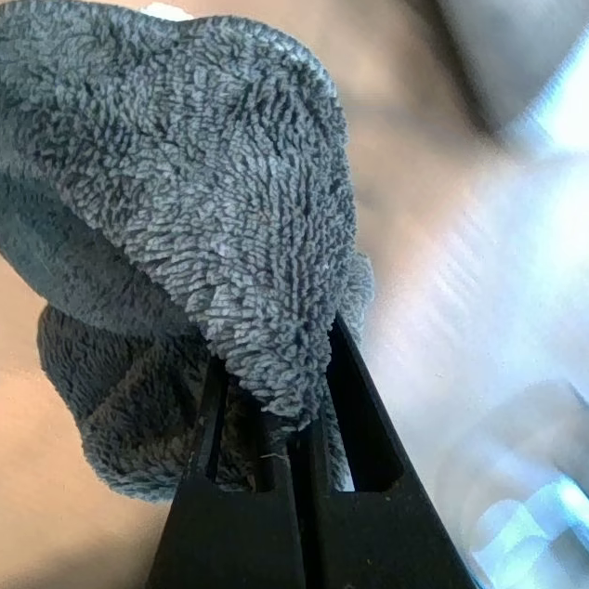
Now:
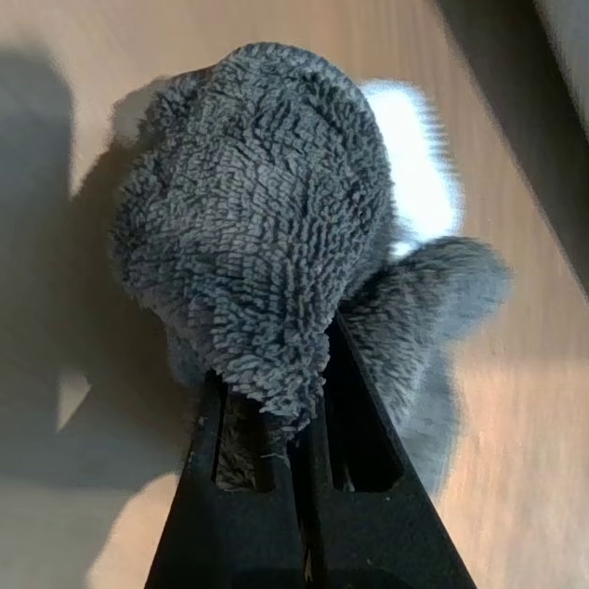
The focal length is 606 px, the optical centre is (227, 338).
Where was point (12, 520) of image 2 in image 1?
out of view
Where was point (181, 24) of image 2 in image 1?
out of view
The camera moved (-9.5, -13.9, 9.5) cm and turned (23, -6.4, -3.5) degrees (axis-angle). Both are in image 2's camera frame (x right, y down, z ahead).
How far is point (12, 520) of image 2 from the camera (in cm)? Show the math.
Same point in image 1: out of view, so can't triangulate
Estimated depth ~ 16.1 cm
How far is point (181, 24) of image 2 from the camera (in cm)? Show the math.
Same point in image 1: out of view, so can't triangulate
Estimated depth ~ 15.5 cm
